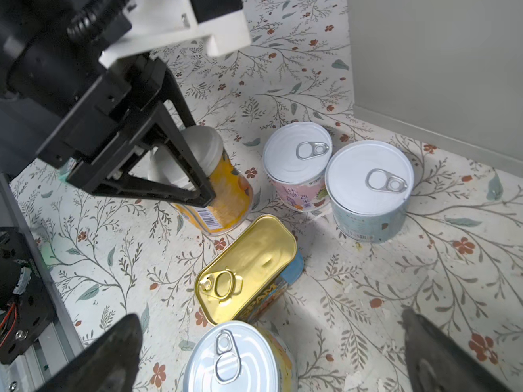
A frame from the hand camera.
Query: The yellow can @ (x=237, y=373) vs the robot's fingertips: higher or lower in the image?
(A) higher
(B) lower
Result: (B)
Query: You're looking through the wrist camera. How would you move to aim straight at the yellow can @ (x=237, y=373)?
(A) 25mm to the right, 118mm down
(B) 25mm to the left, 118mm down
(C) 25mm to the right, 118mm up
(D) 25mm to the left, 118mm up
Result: (B)
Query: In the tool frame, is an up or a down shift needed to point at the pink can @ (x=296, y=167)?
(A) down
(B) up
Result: (A)
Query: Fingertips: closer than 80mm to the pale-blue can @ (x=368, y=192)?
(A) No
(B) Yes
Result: (A)
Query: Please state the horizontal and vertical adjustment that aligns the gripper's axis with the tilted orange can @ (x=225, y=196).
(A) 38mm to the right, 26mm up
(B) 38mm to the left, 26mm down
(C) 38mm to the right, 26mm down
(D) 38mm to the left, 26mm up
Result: (B)
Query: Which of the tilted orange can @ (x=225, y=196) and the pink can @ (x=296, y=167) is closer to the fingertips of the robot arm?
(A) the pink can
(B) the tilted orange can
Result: (B)
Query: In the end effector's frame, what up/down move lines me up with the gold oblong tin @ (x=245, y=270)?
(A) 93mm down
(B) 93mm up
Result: (A)
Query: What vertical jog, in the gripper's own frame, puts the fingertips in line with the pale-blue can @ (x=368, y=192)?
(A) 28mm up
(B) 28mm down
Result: (B)
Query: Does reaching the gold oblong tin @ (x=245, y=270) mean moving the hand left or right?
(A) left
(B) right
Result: (A)
